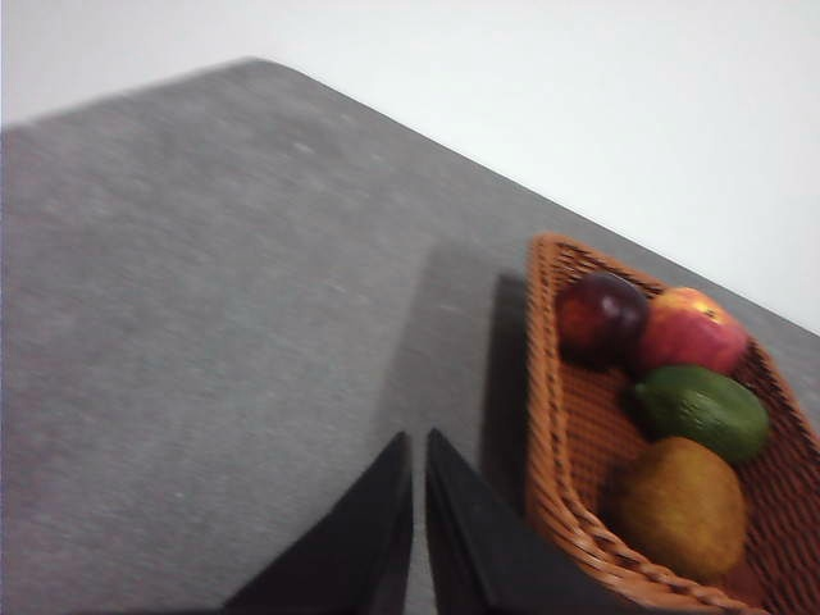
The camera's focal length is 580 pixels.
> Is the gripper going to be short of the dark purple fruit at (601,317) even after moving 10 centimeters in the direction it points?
yep
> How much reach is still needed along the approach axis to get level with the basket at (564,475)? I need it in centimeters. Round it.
Looks like 8 centimeters.
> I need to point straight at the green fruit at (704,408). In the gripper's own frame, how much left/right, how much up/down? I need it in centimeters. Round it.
It's 16 centimeters right and 10 centimeters down.
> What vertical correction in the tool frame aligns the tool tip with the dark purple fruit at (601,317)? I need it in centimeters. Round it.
Move the gripper 6 centimeters down.
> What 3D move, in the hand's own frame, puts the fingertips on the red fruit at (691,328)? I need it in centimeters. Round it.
It's 18 centimeters right, 8 centimeters down and 25 centimeters forward in the gripper's frame.
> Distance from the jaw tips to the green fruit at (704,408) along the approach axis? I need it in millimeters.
Estimated 193 millimeters.
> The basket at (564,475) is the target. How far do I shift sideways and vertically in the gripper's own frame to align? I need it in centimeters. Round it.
In the gripper's frame, pointing the fingers straight at the basket at (564,475) calls for a shift of 5 centimeters right and 7 centimeters down.
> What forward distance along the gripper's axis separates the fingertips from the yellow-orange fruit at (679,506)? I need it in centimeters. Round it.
11 centimeters ahead.
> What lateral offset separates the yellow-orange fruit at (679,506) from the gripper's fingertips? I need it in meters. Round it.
Maybe 0.11 meters right.
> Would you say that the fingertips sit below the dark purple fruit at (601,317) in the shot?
Yep.
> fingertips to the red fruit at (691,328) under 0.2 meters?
nope
